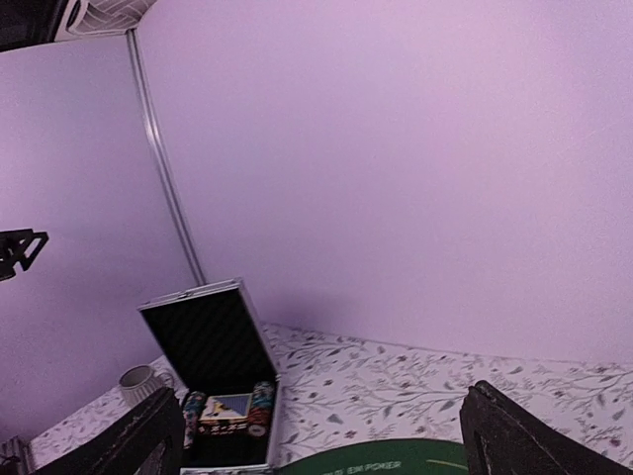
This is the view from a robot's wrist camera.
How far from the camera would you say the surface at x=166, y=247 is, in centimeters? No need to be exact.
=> 93
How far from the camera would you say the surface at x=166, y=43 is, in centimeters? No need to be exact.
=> 74
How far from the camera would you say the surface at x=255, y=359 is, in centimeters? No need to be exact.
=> 58
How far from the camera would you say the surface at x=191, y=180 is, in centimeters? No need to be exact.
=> 87
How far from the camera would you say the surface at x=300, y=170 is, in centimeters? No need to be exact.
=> 63
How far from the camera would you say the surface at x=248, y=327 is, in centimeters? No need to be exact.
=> 56
